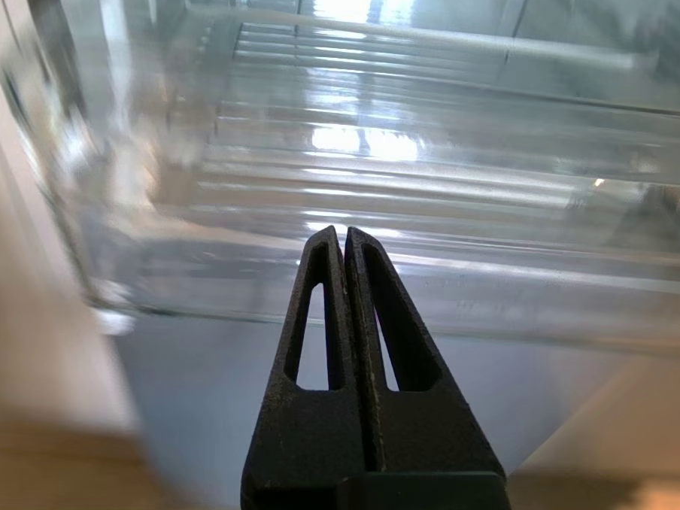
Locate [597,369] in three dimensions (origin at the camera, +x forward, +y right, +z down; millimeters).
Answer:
(615, 314, 141)

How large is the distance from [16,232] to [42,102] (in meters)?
0.19

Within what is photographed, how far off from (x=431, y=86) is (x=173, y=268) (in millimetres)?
304

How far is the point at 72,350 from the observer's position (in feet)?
2.30

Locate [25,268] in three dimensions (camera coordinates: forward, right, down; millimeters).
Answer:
(575, -395, 16)

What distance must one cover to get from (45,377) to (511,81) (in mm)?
792

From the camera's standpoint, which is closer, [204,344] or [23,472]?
[204,344]

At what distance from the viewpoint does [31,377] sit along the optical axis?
75.3 centimetres

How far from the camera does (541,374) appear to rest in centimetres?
61.9

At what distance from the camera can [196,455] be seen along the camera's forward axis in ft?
2.53

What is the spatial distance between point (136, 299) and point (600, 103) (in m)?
0.49

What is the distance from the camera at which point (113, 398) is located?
0.80m

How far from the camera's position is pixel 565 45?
0.49 meters

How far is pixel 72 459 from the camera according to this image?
0.98 m

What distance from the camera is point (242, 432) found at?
710 millimetres

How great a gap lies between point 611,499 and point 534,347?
72.2cm

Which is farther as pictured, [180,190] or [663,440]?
[663,440]

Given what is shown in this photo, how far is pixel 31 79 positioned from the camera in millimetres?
408

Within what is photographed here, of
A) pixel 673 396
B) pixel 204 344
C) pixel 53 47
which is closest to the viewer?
pixel 53 47

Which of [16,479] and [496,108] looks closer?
[496,108]

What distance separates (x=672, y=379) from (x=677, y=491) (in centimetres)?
48.3

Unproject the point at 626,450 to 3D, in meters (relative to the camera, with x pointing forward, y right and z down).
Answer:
(0.975, 0.553, 0.379)

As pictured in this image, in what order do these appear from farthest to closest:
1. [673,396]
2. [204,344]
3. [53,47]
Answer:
1. [673,396]
2. [204,344]
3. [53,47]
